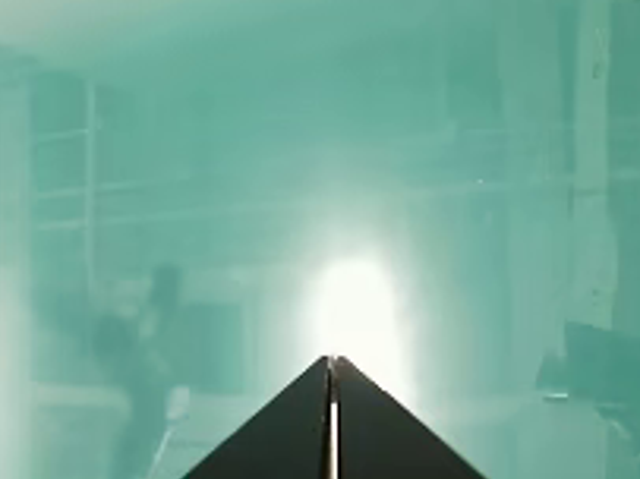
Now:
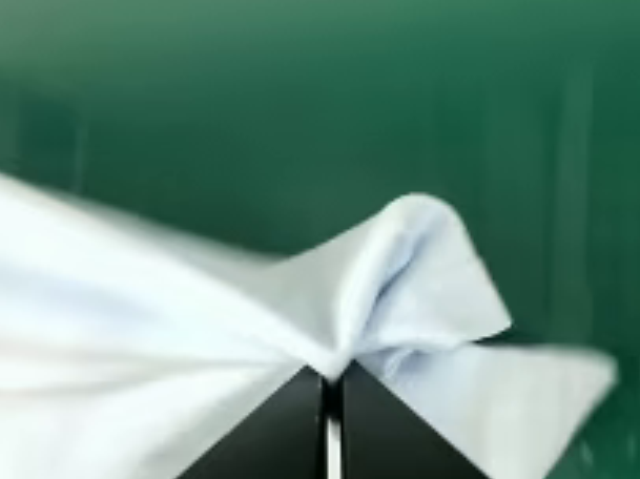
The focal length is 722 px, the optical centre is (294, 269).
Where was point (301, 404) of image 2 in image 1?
on the gripper
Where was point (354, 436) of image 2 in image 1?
on the gripper
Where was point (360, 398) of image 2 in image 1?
on the gripper
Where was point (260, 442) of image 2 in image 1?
on the gripper
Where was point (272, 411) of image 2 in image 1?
on the gripper
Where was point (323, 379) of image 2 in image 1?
on the gripper
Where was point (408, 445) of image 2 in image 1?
on the gripper
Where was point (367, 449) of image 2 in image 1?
on the gripper
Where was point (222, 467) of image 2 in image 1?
on the gripper
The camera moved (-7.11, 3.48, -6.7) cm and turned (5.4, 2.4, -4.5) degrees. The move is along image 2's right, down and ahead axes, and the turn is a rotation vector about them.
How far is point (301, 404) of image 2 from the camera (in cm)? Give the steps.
In image 1: it moves with the camera, so can't triangulate
Estimated depth ≈ 13.6 cm
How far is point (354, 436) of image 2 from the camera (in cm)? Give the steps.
In image 1: it moves with the camera, so can't triangulate
Estimated depth ≈ 12.6 cm
